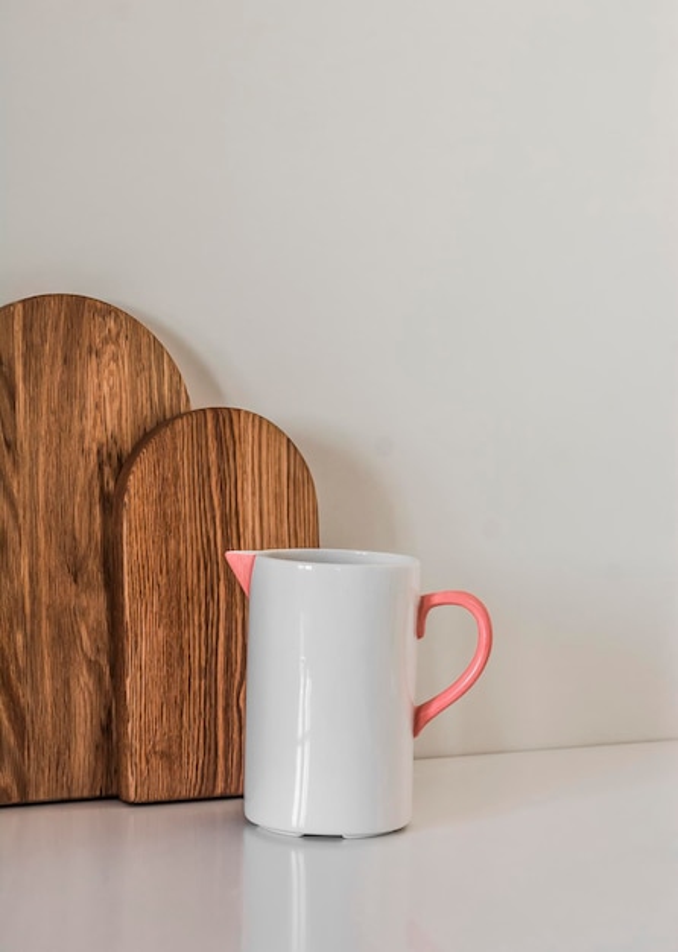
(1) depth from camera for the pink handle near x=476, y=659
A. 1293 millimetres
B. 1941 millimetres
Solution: A.
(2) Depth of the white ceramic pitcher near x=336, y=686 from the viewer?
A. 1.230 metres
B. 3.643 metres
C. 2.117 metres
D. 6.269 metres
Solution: A.
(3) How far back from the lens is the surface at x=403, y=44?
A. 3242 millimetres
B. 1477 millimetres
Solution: B.
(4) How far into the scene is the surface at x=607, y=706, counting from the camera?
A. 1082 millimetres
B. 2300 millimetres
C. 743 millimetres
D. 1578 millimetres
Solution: D.
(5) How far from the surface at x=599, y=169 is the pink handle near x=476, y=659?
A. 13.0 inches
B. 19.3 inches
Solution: B.
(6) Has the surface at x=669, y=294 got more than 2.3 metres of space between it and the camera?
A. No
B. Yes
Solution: A.
